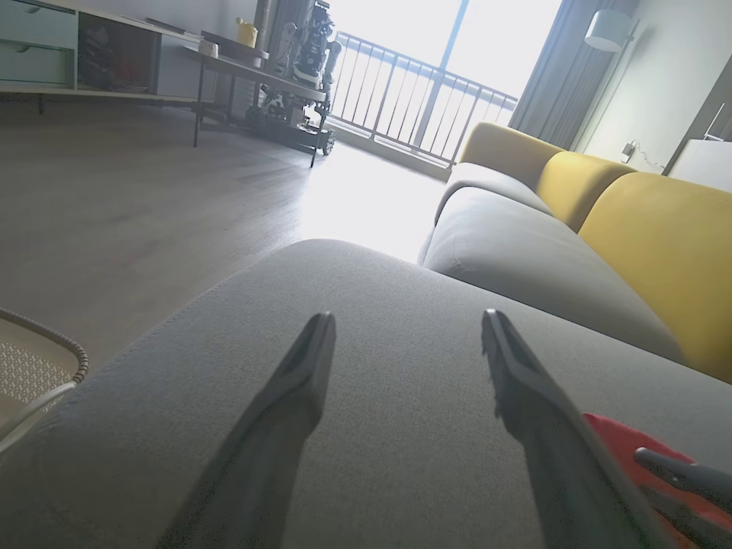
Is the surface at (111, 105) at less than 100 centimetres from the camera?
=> no
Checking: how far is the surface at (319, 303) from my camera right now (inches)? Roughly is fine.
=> 16 inches
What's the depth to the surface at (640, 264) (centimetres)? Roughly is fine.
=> 102 centimetres
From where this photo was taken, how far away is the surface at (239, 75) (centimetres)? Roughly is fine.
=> 206 centimetres
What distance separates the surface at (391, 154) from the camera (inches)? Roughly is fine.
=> 139 inches
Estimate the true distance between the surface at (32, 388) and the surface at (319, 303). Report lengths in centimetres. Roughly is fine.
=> 53 centimetres
